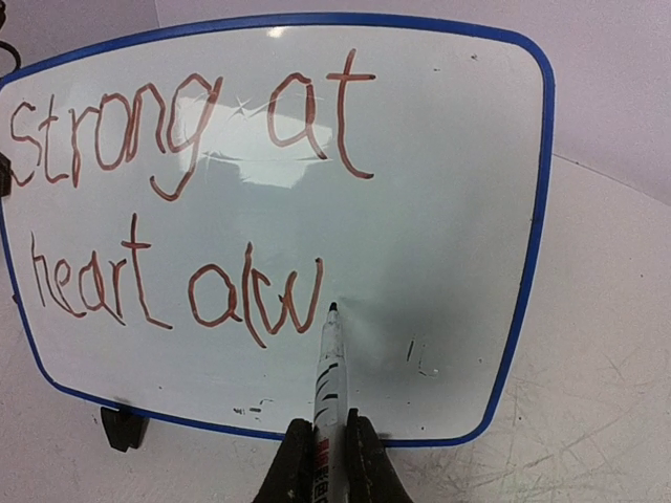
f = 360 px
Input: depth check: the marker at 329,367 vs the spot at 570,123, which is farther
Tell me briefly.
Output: The spot at 570,123, it's more distant.
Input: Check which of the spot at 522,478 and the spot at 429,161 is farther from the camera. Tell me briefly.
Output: That would be the spot at 522,478.
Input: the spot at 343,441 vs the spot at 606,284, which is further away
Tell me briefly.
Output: It would be the spot at 606,284.
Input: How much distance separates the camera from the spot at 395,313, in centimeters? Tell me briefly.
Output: I'd say 15.6 centimeters.
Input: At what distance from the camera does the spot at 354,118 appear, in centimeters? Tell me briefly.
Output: About 13.2 centimeters from the camera.
